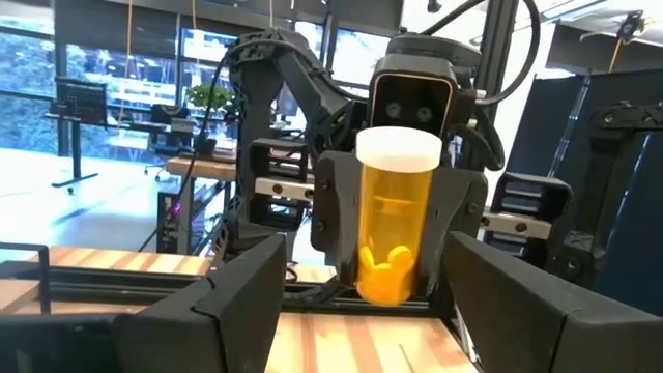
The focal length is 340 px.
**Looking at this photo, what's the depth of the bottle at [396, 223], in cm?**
10.8

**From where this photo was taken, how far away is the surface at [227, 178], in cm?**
183.4

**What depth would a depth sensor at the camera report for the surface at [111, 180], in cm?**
389.0

